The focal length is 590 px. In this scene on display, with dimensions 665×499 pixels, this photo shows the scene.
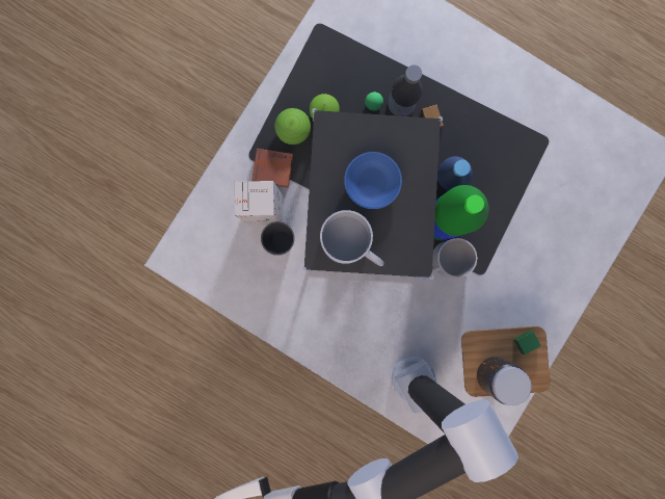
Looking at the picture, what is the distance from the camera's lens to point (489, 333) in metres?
1.18

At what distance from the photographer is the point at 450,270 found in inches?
50.74

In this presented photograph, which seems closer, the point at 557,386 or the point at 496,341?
the point at 496,341

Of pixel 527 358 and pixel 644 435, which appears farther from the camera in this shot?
pixel 644 435

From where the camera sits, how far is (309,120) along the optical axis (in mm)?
1263

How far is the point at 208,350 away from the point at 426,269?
1.10m

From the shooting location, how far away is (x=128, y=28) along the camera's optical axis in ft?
6.59

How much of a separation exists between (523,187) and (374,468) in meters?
0.72

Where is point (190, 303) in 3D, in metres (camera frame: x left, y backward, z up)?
(0.472, -1.969, -0.178)

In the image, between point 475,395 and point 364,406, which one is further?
point 364,406

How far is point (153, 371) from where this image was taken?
6.429 feet

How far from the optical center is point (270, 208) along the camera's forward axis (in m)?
1.09

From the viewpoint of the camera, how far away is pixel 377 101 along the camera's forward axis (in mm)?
1270

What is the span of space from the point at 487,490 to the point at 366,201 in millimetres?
1320

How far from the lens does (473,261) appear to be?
1.23 m

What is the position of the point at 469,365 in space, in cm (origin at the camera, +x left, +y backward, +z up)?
(-27.4, -117.5, -23.2)

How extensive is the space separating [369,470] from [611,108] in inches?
37.91

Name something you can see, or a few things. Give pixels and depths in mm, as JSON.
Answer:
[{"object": "jar", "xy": [504, 381], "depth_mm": 1052}, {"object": "box", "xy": [272, 166], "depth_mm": 1277}, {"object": "block", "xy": [527, 342], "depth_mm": 1153}, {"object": "bottle", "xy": [459, 212], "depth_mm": 1023}]
